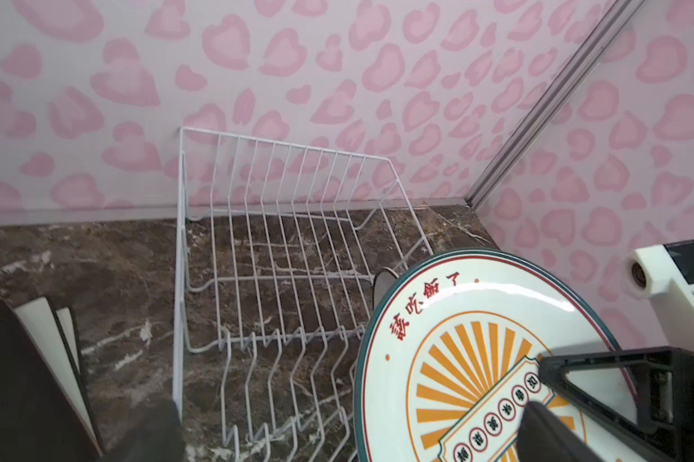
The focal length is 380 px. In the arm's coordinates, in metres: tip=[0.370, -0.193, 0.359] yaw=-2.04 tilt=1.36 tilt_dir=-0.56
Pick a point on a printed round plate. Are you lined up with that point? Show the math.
Printed round plate: pixel (475, 313)
Going straight down, the gripper lands: below the image
Offset right in the image: about 0.138 m
Offset up in the image: about 0.122 m
Image right, in the arm's axes = (cos(yaw), sin(yaw)) = (cos(-2.04), sin(-2.04)) = (-0.452, -0.892)
Image up, in the arm's axes = (-sin(yaw), cos(yaw)) = (0.892, -0.452)
Move = offset right * image right + offset up * image up = 0.138 * (-0.452, -0.892) + 0.122 * (0.892, -0.452) = (0.046, -0.178) m
Goal = tip + move = (0.370, -0.193) + (0.046, -0.178) = (0.416, -0.371) m
Distance to move = sqrt(0.046^2 + (-0.178)^2) = 0.184 m
Lined up (within 0.02 m)? 0.184 >= 0.02, so no
